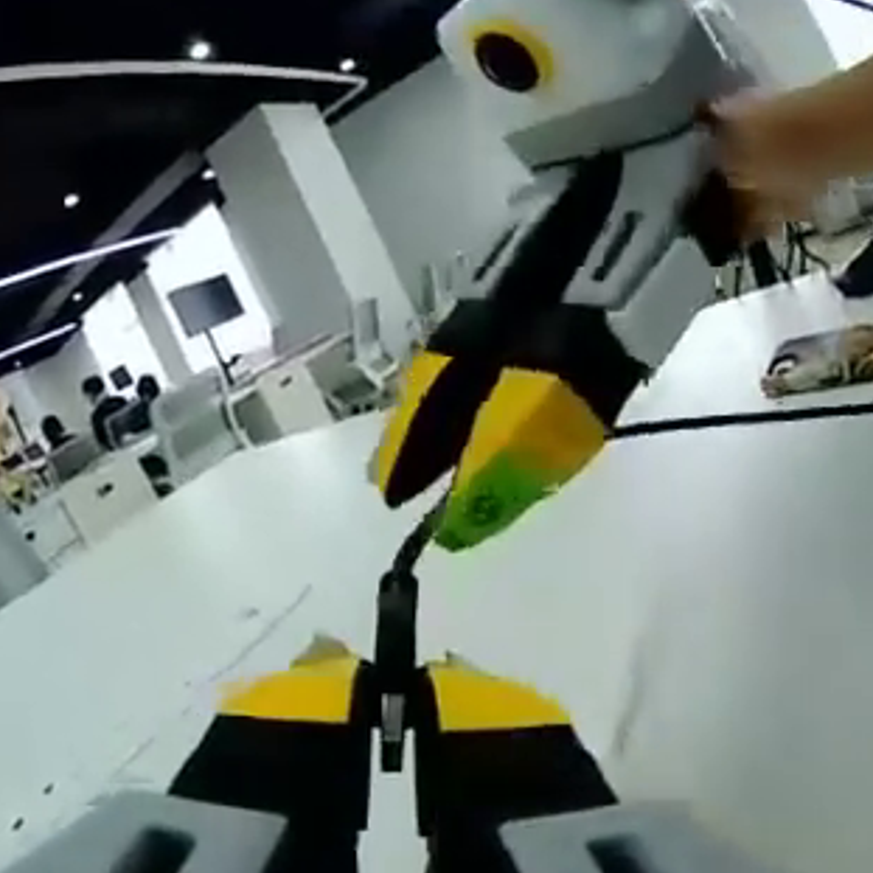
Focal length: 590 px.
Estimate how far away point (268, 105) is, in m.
4.03
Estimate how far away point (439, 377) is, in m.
0.17
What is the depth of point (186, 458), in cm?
245.9
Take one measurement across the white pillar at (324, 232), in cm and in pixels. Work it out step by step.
Real size ≈ 98.7 cm
Edges: (252, 269), (367, 211)
Size in the image = √((367 - 252)² + (269 - 211)²) = 129 px
